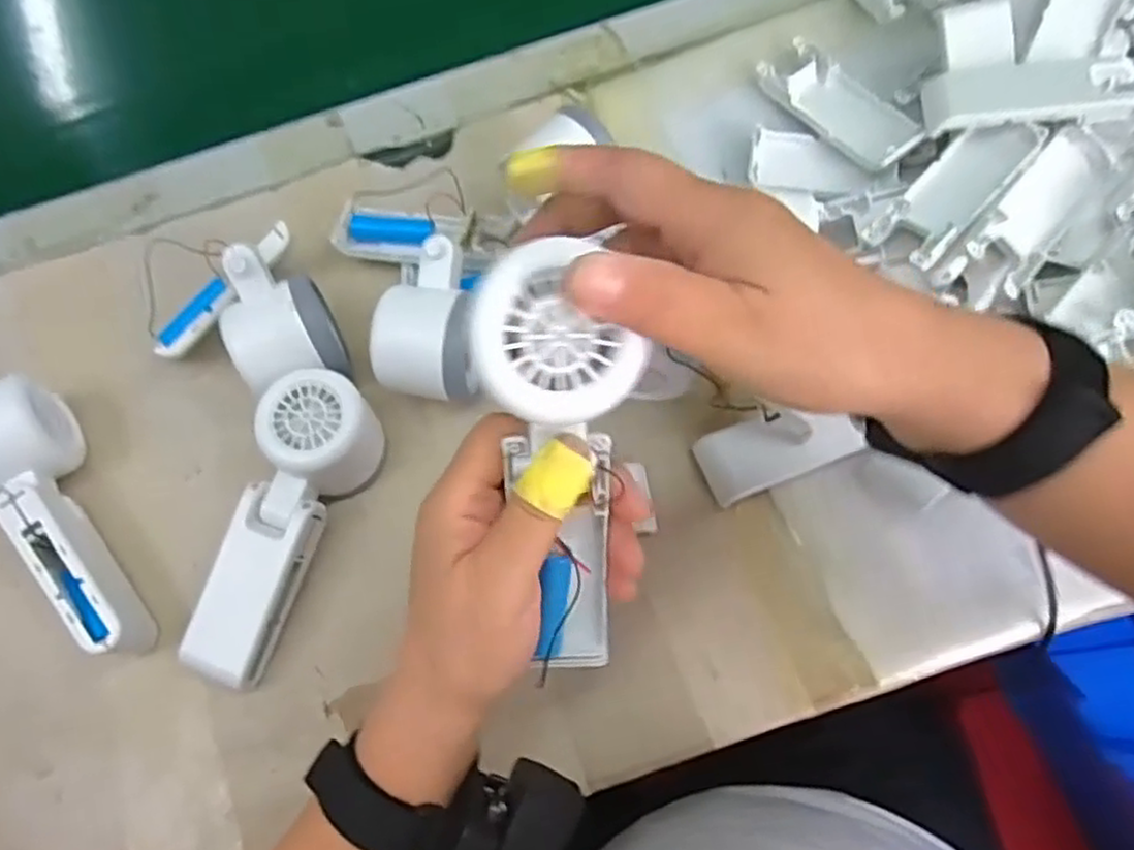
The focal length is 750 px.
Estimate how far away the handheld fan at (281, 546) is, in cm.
39.9
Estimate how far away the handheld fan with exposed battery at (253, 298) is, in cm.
41.8
